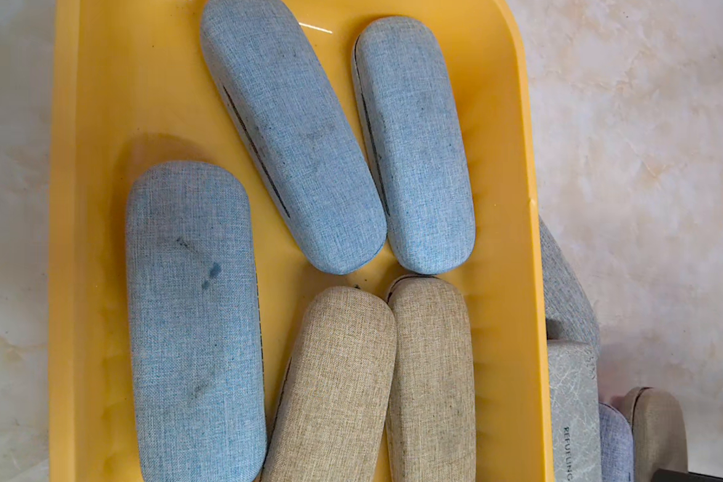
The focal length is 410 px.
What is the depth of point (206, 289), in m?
0.195
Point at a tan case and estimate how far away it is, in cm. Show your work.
Pixel: (325, 444)
Edge pixels: (273, 434), (376, 460)
Apparent size = √((376 - 273)² + (460 - 434)²) = 106 px
Physical size ≈ 5.9 cm
Distance from the camera = focal length · physical size / apparent size = 410 · 5.9 / 106 = 22.8 cm
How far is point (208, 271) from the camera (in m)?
0.196
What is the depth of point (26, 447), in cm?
19.4
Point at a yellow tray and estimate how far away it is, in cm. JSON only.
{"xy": [136, 103], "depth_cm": 22.3}
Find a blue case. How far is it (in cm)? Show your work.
Pixel: (189, 231)
Edge pixels: (130, 337), (259, 329)
Apparent size = √((259 - 130)² + (337 - 329)²) = 129 px
Physical size ≈ 5.8 cm
Distance from the camera = focal length · physical size / apparent size = 410 · 5.8 / 129 = 18.4 cm
